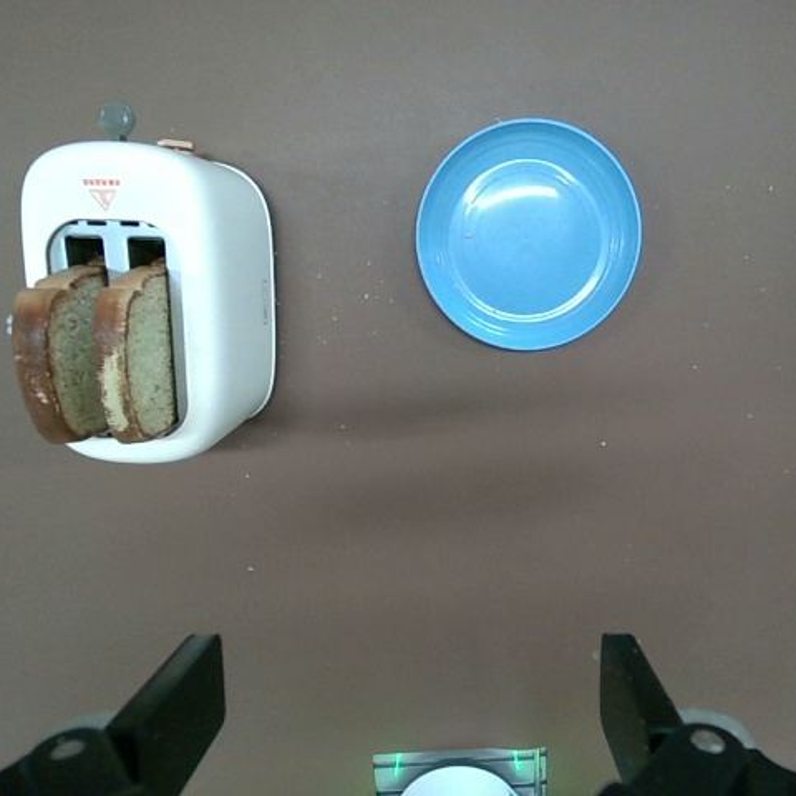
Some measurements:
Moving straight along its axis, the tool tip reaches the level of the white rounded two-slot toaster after 0.272 metres.
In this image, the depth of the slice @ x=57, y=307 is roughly 0.379 metres.
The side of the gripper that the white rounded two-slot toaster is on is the left.
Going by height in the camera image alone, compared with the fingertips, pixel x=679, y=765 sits lower.
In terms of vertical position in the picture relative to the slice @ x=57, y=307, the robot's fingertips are further down.
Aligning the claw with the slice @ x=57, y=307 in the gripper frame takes 0.227 metres to the left and 0.101 metres up.
